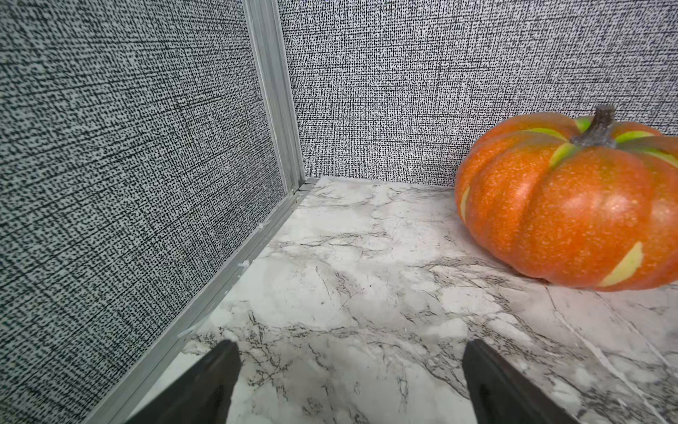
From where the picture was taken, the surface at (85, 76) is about 7.9 in away.
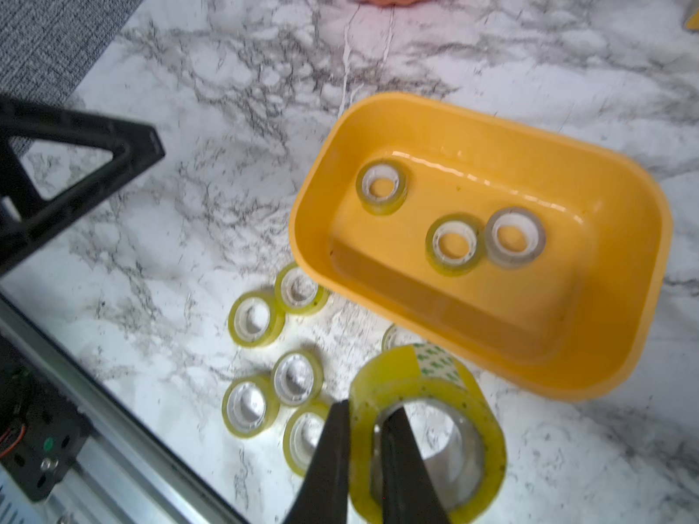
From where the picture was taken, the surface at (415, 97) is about 9.5 in away.
